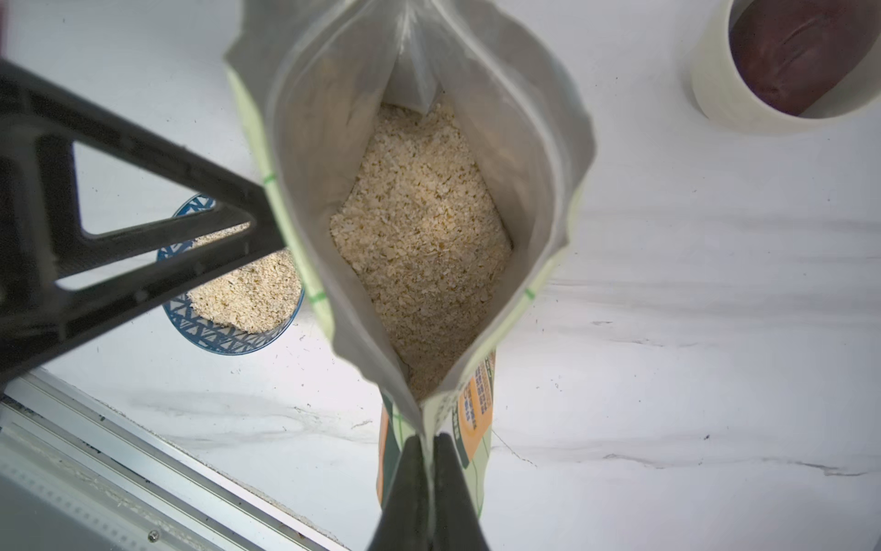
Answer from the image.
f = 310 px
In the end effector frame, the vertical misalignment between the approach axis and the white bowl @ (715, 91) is 100 millimetres up.
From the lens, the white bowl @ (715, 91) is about 230 millimetres away.
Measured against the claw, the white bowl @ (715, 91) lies right.
